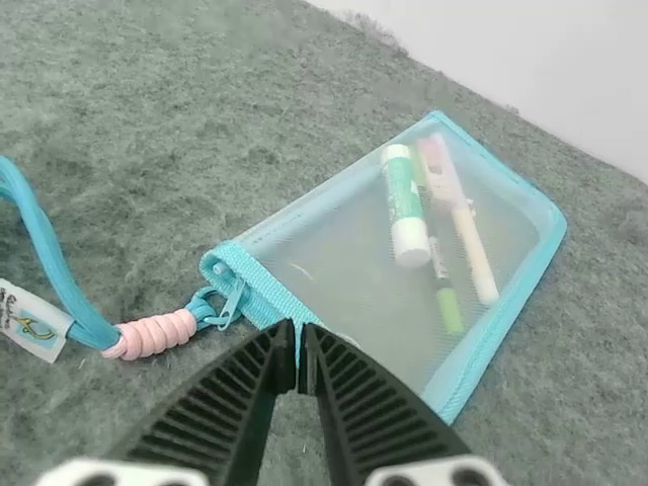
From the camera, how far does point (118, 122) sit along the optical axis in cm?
28.4

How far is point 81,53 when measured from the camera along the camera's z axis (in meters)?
0.309

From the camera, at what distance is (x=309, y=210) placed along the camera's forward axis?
28.9 cm

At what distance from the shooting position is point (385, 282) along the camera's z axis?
275mm

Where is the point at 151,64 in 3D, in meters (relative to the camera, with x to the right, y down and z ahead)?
(-0.129, -0.127, 0.323)

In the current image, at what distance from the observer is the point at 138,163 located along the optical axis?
0.269 metres

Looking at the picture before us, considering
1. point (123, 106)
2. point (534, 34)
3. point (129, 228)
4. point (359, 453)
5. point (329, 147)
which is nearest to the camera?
point (359, 453)

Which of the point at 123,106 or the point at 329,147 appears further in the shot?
the point at 329,147

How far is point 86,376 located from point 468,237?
0.245 meters

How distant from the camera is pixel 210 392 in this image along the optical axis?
9.6 cm

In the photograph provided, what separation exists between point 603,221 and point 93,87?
1.310 ft

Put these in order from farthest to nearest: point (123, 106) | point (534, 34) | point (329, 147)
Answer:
point (534, 34)
point (329, 147)
point (123, 106)

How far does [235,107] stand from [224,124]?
20mm

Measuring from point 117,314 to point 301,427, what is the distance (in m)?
0.100

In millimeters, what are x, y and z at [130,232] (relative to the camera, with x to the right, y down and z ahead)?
(-107, -6, 241)

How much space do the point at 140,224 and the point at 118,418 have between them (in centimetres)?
10.2

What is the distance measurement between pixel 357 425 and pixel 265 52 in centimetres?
34.5

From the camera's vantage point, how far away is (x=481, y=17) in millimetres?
434

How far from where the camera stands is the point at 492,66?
0.458 metres

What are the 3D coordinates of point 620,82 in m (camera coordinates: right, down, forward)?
(0.266, -0.150, 0.425)

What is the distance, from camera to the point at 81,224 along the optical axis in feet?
0.778

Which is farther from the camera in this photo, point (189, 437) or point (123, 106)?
point (123, 106)

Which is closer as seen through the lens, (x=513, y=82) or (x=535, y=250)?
(x=535, y=250)
